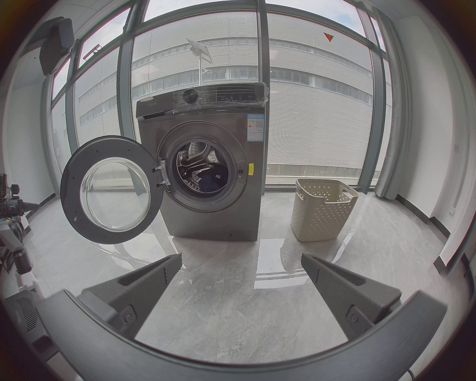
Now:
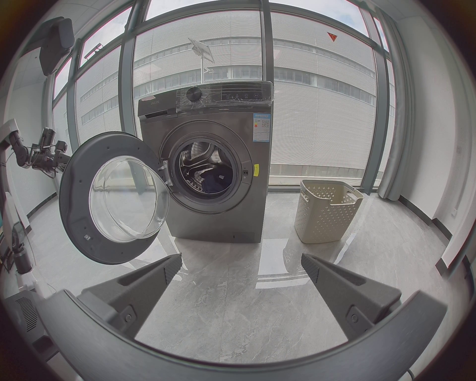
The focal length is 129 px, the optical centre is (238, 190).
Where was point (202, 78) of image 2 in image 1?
[200, 79]
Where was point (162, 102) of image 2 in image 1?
[159, 104]
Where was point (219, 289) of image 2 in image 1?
[216, 286]
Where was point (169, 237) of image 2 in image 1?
[167, 236]
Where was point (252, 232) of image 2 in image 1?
[248, 230]
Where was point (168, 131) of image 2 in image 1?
[166, 131]
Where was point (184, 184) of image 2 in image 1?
[182, 183]
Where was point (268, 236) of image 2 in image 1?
[265, 235]
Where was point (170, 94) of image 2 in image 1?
[168, 95]
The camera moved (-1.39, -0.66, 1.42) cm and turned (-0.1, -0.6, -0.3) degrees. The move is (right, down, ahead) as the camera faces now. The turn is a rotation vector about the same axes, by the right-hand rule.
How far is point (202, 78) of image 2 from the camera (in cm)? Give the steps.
Same point in image 1: (200, 79)
Lens distortion: too large to triangulate
Estimated depth ≈ 94.2 cm
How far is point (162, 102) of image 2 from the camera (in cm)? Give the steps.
Same point in image 1: (159, 104)
Lens distortion: too large to triangulate
Estimated depth ≈ 41.8 cm
